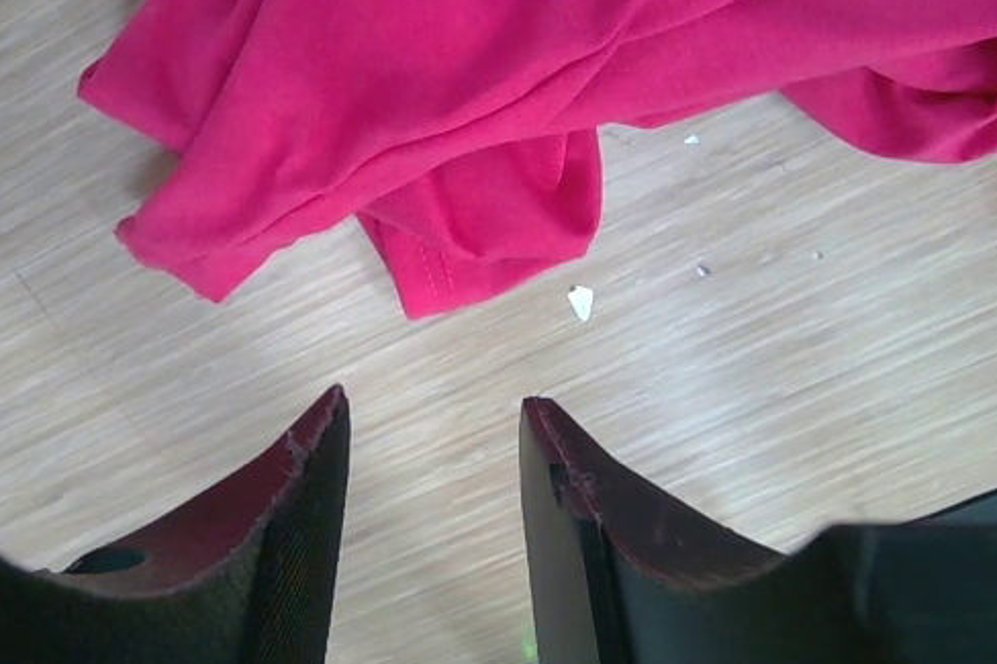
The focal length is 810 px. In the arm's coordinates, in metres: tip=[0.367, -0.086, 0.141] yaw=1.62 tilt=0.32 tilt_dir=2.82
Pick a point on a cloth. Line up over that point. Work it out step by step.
Cloth: pixel (399, 39)
Spot straight below the gripper: (403, 190)
Offset right in the image ≈ -0.001 m
Offset up in the image ≈ 0.044 m
Image right, in the arm's axes = (cos(yaw), sin(yaw)) = (cos(1.62), sin(1.62)) = (-0.049, 0.999)
Image up, in the arm's axes = (-sin(yaw), cos(yaw)) = (-0.999, -0.049)
Move = offset right × image right + offset up × image up = -0.001 × (-0.049, 0.999) + 0.044 × (-0.999, -0.049) = (-0.044, -0.003) m
Target = tip + move = (0.367, -0.086) + (-0.044, -0.003) = (0.323, -0.089) m
Distance to move = √((-0.044)² + (-0.003)²) = 0.044 m
Lined up before the move (within 0.02 m)? 0.044 ≥ 0.02, so no
